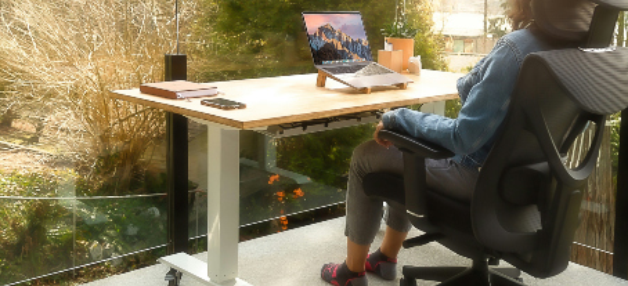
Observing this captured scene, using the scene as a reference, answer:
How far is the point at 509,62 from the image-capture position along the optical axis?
1.87 m

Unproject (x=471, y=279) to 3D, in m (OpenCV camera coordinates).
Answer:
(0.53, 0.46, 2.35)

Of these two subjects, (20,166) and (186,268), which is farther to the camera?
(20,166)

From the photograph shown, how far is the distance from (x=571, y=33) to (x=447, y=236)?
0.71m

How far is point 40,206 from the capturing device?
308 centimetres

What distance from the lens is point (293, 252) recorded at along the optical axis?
332cm

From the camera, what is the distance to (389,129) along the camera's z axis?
209cm

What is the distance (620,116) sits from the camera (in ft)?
10.4

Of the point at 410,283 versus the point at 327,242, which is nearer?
the point at 410,283

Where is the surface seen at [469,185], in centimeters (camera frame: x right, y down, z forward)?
(46, 13, 208)

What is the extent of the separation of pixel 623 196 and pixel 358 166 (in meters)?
1.43

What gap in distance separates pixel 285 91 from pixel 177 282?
0.85 m

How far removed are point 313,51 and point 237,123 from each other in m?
0.94

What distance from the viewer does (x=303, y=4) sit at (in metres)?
3.59

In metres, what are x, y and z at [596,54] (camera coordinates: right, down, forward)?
(0.74, -0.23, 1.80)

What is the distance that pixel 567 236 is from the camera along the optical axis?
1.96 meters

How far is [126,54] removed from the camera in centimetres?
361

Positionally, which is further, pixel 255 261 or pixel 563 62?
pixel 255 261

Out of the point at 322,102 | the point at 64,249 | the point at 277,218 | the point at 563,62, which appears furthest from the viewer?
the point at 277,218

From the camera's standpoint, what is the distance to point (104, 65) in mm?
3643

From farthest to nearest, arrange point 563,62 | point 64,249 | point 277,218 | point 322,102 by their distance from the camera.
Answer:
point 277,218, point 64,249, point 322,102, point 563,62

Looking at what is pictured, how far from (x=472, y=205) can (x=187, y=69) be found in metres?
1.65

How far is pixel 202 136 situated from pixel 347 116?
668 millimetres
